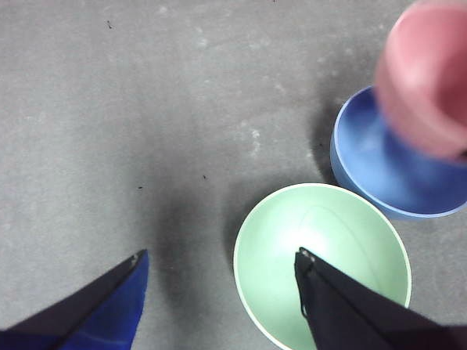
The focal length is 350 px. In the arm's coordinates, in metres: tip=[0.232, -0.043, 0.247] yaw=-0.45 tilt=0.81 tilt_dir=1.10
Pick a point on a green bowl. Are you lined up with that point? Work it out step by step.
Green bowl: pixel (311, 242)
Going straight down, the gripper lands at: (219, 324)
Gap right in the picture: about 0.097 m
Gap up in the picture: about 0.078 m
Picture right, in the arm's axes = (cos(yaw), sin(yaw)) = (cos(-0.45), sin(-0.45)) = (0.900, -0.435)
Picture up, in the arm's axes = (-sin(yaw), cos(yaw)) = (0.435, 0.900)
Move = gap right * picture right + gap up * picture up = 0.097 * (0.900, -0.435) + 0.078 * (0.435, 0.900) = (0.121, 0.028) m
Target = tip + move = (0.232, -0.043) + (0.121, 0.028) = (0.353, -0.015) m
Distance to move = sqrt(0.121^2 + 0.028^2) = 0.124 m
Lined up (within 0.02 m)? 0.124 >= 0.02, so no
